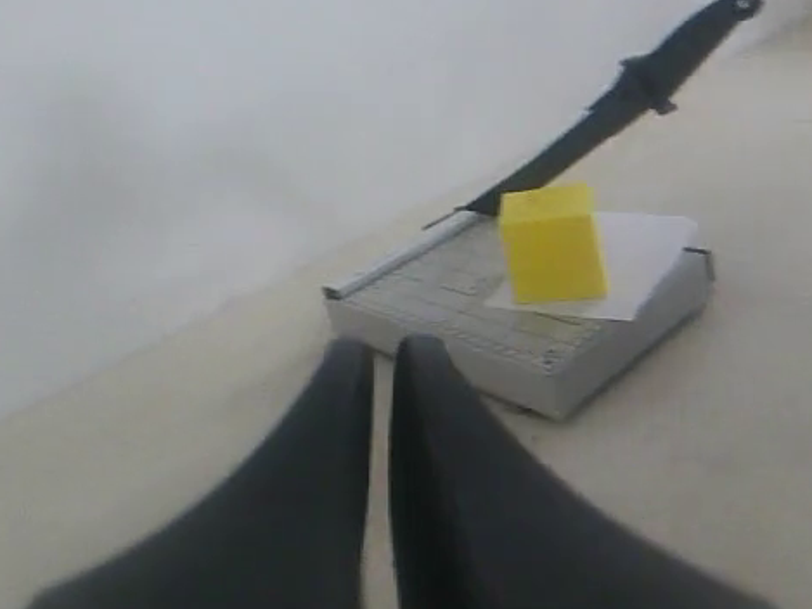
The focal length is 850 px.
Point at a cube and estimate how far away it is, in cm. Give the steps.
Location: (549, 229)
Endpoints: (541, 189), (560, 299)
Size in pixels = sqrt((560 - 541)^2 + (299 - 189)^2) = 112 px
Real size: about 7.8 cm
Depth = focal length * real size / size in pixels = 850 * 7.8 / 112 = 59.2 cm
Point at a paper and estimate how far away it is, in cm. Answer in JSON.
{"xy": [641, 243], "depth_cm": 62.3}
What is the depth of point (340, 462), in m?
0.081
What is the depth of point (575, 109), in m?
1.025
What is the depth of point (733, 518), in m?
0.403
